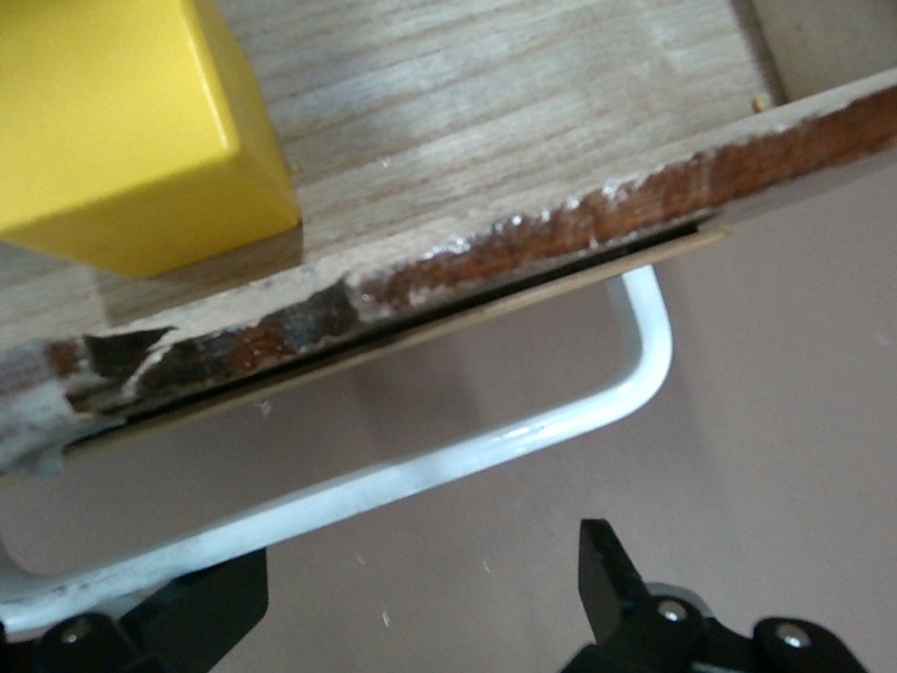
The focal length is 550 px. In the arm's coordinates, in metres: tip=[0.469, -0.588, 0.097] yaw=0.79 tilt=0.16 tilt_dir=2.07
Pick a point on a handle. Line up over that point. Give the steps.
Handle: at (421, 470)
Where the gripper would land: (423, 480)
Error right in the image: about 0.002 m
Error up in the image: about 0.029 m
Image right, in the arm's axes = (cos(yaw), sin(yaw)) = (cos(0.79), sin(0.79)) = (0.704, 0.710)
Image up, in the arm's axes = (-sin(yaw), cos(yaw)) = (-0.710, 0.704)
Move = error right * image right + error up * image up = 0.002 * (0.704, 0.710) + 0.029 * (-0.710, 0.704) = (-0.019, 0.022) m
Target = tip + move = (0.469, -0.588) + (-0.019, 0.022) = (0.450, -0.566) m
Distance to move = sqrt((-0.019)^2 + 0.022^2) = 0.029 m
Lined up to begin with (within 0.02 m)? 0.029 >= 0.02, so no
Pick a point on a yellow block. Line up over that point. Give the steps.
Yellow block: at (126, 126)
Where the gripper would land: (423, 480)
Error right in the image: about -0.054 m
Error up in the image: about 0.101 m
Image right, in the arm's axes = (cos(yaw), sin(yaw)) = (cos(0.79), sin(0.79)) = (0.704, 0.710)
Image up, in the arm's axes = (-sin(yaw), cos(yaw)) = (-0.710, 0.704)
Move = error right * image right + error up * image up = -0.054 * (0.704, 0.710) + 0.101 * (-0.710, 0.704) = (-0.110, 0.033) m
Target = tip + move = (0.469, -0.588) + (-0.110, 0.033) = (0.359, -0.555) m
Distance to move = sqrt((-0.110)^2 + 0.033^2) = 0.115 m
Lined up to begin with (within 0.02 m)? 0.115 >= 0.02, so no
